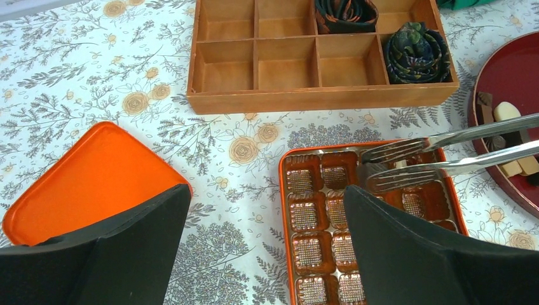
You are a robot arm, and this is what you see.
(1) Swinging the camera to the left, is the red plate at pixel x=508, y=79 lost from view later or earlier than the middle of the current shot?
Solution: earlier
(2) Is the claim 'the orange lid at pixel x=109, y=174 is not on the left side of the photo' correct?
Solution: no
